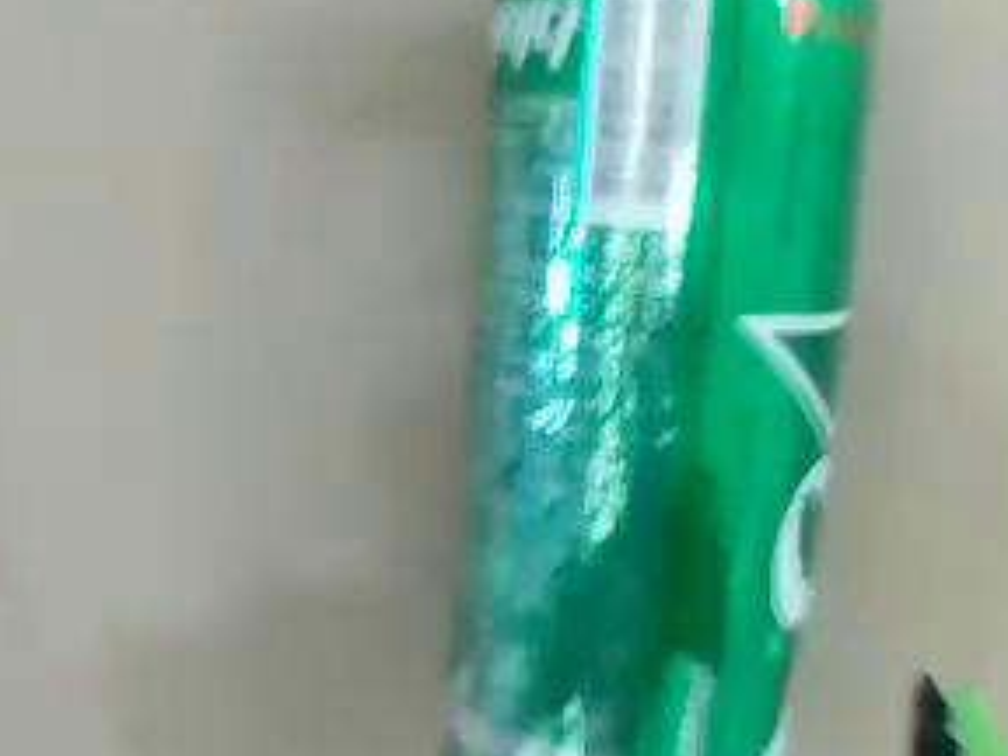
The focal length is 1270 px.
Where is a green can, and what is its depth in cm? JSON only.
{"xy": [684, 33], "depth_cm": 14.4}
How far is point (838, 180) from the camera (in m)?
0.155
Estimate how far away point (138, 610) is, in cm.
21.0
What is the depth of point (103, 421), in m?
0.202
